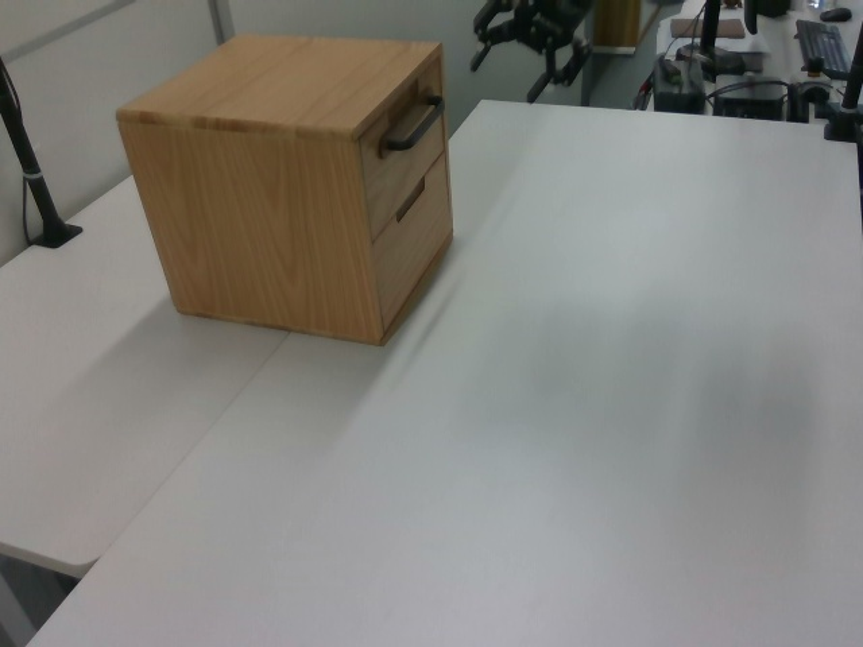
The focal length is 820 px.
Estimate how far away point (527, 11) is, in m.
1.010
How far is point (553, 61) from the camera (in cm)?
105.0
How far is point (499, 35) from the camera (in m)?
1.032
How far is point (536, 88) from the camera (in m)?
1.093
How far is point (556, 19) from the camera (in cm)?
98.9
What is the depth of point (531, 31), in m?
1.019
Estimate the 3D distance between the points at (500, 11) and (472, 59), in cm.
7.5
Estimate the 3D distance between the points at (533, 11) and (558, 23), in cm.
4.0
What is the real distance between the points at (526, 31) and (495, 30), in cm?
4.7
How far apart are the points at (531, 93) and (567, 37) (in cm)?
9.3
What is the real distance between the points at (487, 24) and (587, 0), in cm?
12.5
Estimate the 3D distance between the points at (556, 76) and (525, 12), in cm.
9.6
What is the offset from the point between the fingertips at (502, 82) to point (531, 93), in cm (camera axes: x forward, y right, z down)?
0.8, 4.0, 1.2
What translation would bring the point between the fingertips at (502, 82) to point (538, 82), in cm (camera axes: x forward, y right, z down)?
0.0, 4.8, 0.0
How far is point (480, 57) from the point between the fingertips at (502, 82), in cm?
5.3
